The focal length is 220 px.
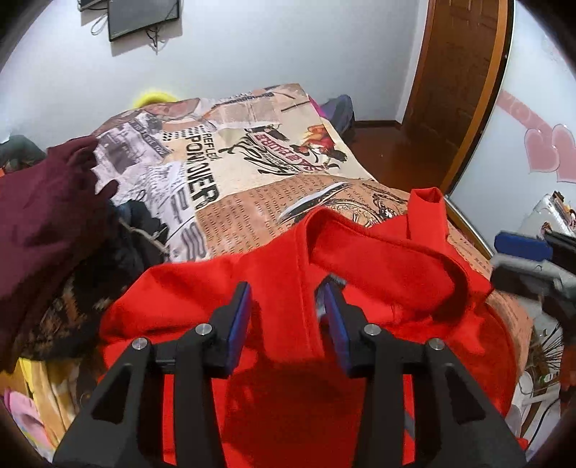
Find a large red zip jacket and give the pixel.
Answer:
(288, 346)

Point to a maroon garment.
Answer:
[40,216]

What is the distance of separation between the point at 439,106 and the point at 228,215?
207.9 cm

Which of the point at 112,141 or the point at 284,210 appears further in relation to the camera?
the point at 112,141

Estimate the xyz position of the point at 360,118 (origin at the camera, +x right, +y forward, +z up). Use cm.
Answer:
(65.5, 173.6, 103.7)

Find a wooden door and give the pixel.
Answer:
[464, 83]

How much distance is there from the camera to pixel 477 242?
0.898 m

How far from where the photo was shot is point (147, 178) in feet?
1.189

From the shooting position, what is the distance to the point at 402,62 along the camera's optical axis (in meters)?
1.353

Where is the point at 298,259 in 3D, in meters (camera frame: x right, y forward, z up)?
(0.006, 0.138, -0.016)

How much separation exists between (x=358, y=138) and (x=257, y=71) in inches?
38.05

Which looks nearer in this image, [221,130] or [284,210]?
[284,210]

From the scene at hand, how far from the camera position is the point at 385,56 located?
126.8 centimetres

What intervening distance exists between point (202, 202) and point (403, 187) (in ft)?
4.366

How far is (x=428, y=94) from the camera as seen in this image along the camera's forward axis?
1.405 m

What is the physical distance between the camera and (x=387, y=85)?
1526mm

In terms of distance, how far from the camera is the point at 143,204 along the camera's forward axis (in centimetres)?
32.7

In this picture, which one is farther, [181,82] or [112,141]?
[181,82]

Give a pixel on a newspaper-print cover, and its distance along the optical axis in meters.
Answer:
(259,158), 0.421 meters

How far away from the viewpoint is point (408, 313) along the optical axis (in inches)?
6.46

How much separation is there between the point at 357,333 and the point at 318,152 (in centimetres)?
51.0
